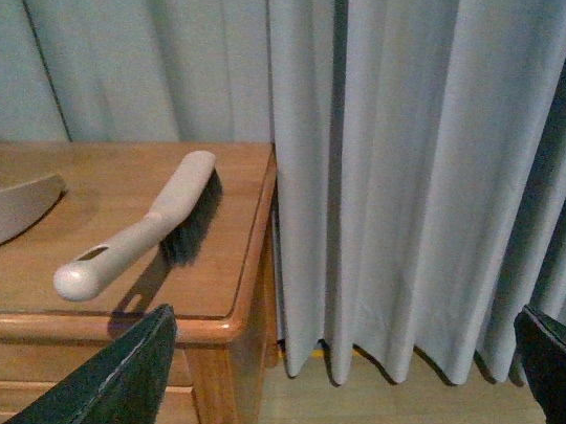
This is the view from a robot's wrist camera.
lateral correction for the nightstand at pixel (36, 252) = left
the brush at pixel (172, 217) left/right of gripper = left
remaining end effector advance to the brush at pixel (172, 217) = 0.257 metres
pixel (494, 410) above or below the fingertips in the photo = below
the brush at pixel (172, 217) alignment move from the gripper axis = 0.133 metres left, 0.113 metres down
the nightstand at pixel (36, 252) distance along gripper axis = 0.271 metres
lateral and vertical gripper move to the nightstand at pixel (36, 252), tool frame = 0.283 metres left, 0.162 metres down
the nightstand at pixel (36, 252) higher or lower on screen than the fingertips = higher
